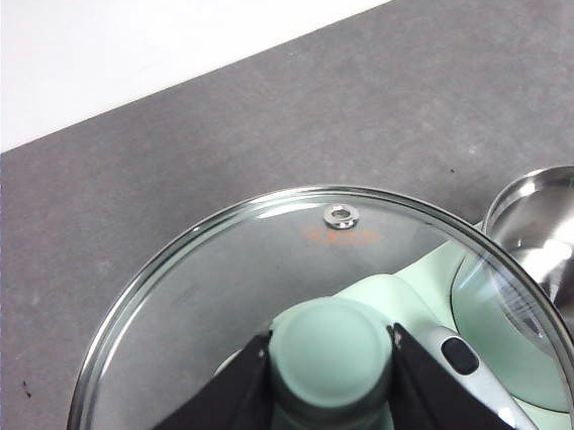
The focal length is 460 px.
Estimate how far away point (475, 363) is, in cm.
27.4
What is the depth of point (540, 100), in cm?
57.1
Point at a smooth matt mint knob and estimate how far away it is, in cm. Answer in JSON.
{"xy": [330, 341], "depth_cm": 10.4}
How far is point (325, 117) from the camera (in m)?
0.553
